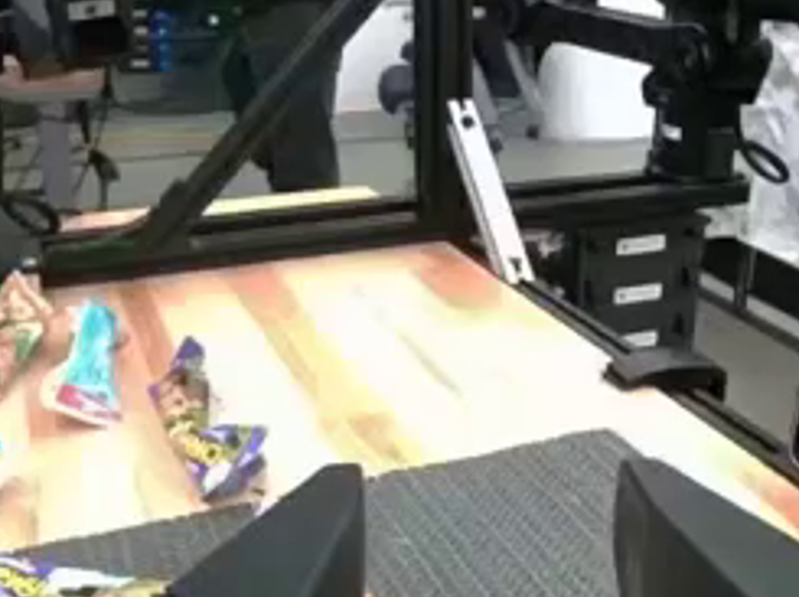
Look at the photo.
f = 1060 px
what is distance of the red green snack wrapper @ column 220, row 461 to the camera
18.3 inches.
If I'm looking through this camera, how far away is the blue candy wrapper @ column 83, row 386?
21.4 inches.
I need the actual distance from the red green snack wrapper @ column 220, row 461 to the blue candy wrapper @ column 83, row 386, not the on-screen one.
4.7 inches.
